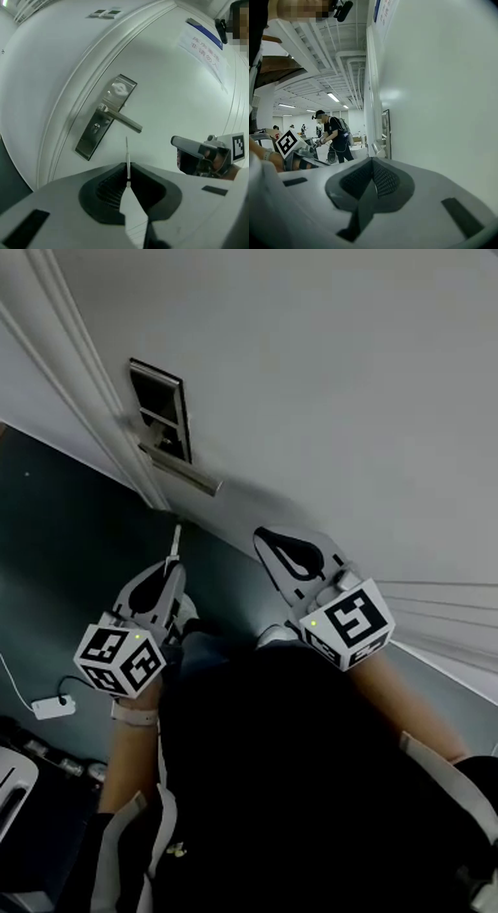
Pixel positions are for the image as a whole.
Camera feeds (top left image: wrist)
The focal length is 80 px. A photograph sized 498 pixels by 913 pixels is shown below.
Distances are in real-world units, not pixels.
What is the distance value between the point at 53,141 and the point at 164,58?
57.4cm

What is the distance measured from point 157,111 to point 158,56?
223mm

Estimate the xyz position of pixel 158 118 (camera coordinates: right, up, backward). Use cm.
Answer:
(11.5, 2.1, -26.5)

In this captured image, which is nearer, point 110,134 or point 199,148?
point 199,148

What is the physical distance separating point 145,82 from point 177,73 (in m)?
0.140

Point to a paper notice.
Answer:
(201,45)

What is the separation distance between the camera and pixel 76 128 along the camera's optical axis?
0.281 meters

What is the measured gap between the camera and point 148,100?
10.40 inches

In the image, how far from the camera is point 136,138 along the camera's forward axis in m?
0.272

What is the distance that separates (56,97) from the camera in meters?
0.257

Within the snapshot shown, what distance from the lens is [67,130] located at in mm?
284

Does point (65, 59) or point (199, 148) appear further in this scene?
point (65, 59)

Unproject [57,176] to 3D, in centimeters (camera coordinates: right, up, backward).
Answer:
(-33.4, -25.9, -30.2)

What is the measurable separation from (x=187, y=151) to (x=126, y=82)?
0.868 feet

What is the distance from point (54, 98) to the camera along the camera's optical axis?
0.263 metres

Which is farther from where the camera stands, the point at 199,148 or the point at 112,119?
the point at 112,119

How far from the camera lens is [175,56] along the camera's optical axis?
0.801ft

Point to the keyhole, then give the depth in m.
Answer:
(95, 127), 0.265 m

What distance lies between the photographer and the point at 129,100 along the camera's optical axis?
268 mm

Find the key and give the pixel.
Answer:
(127,157)
